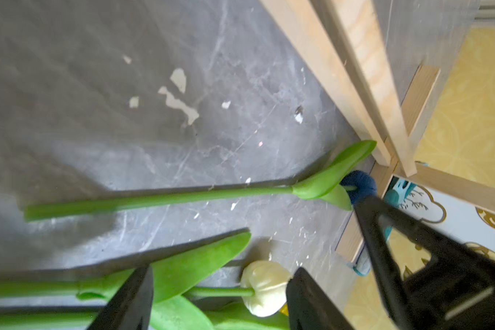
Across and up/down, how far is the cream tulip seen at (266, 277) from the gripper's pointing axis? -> 3.6 centimetres right, 7.1 centimetres down
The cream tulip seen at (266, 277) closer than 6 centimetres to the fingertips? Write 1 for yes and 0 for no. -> 0
